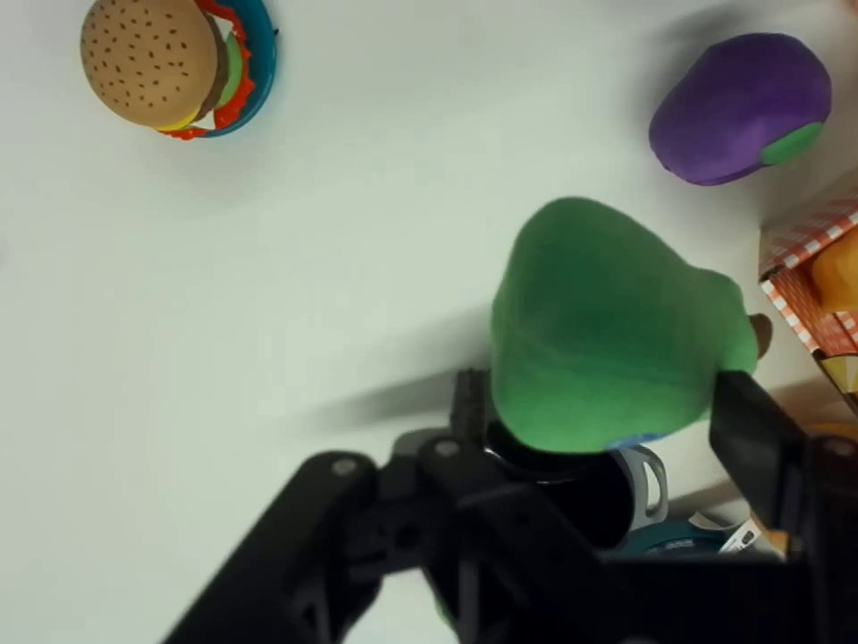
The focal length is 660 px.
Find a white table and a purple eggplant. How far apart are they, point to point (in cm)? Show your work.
White table: at (302, 269), depth ~ 41.8 cm
Purple eggplant: at (739, 108), depth ~ 31.1 cm
Difference across the image ~ 24.5 cm
Depth difference = 41.8 - 31.1 = 10.7 cm
Distance = sqrt(difference across the image**2 + depth difference**2) = sqrt(24.5**2 + 10.7**2) = 26.7 cm
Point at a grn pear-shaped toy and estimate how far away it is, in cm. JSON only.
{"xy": [605, 322], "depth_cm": 14.5}
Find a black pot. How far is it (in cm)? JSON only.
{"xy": [601, 511], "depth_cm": 37.3}
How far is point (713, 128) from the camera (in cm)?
31.8
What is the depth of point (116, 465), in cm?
48.7
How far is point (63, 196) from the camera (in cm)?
40.9
